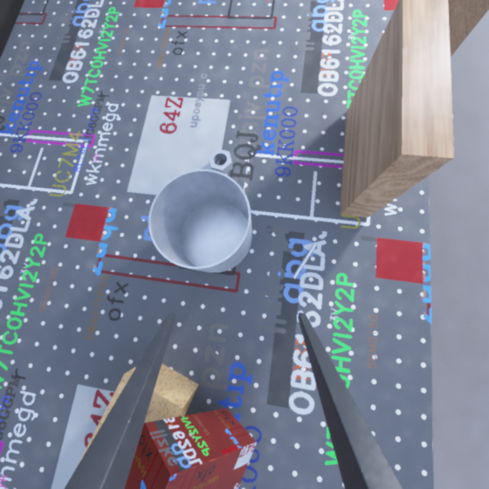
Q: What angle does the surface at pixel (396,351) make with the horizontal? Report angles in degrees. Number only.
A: 0
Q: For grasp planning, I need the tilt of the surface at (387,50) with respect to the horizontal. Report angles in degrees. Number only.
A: 90
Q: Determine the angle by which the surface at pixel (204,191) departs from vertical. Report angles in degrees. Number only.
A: 2
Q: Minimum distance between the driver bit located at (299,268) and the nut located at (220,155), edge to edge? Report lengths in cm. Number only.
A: 14
